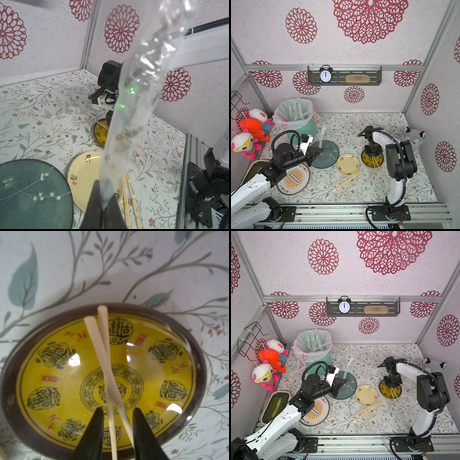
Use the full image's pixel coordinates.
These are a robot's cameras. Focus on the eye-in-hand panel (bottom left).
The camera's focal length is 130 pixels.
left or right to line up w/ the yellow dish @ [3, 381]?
Left, no doubt.
